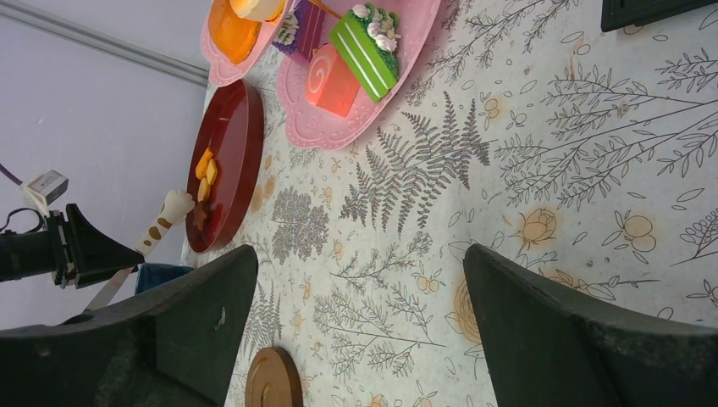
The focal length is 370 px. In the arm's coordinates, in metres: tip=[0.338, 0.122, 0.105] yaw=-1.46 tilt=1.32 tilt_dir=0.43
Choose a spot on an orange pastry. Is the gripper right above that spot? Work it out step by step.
Orange pastry: pixel (233, 30)
Spot straight below the gripper: (498, 270)
Offset right in the image ≈ -0.137 m
Offset up in the image ≈ 0.196 m
Image right, in the arm's axes = (cos(yaw), sin(yaw)) = (cos(-1.46), sin(-1.46)) = (0.111, -0.994)
Image up, in the arm's axes = (-sin(yaw), cos(yaw)) = (0.994, 0.111)
Move = offset right * image right + offset up * image up = -0.137 * (0.111, -0.994) + 0.196 * (0.994, 0.111) = (0.180, 0.158) m
Goal = tip + move = (0.338, 0.122) + (0.180, 0.158) = (0.518, 0.280) m
Length of the move = sqrt(0.180^2 + 0.158^2) = 0.240 m
Lined up (within 0.02 m)? 0.240 >= 0.02, so no
